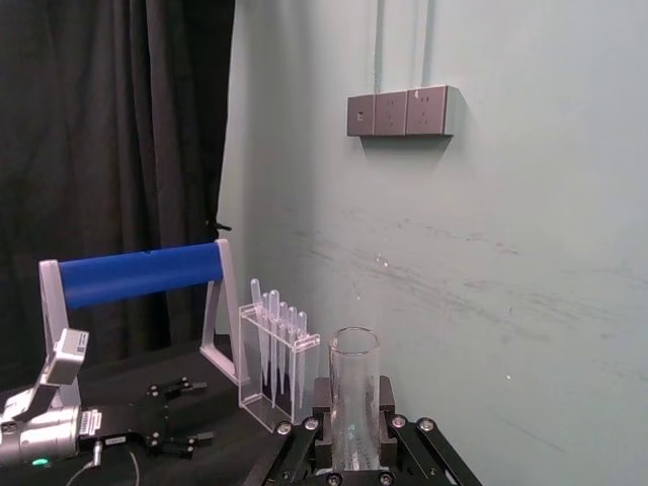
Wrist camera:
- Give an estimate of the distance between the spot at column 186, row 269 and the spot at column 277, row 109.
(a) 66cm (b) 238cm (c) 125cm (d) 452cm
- a
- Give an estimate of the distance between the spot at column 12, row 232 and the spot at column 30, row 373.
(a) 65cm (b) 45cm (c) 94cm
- b
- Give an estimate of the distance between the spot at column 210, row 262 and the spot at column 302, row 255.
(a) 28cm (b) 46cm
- b
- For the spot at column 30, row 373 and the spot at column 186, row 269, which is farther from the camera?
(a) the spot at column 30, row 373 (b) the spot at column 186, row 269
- a
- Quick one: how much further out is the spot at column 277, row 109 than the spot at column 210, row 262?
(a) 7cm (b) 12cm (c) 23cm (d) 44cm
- d
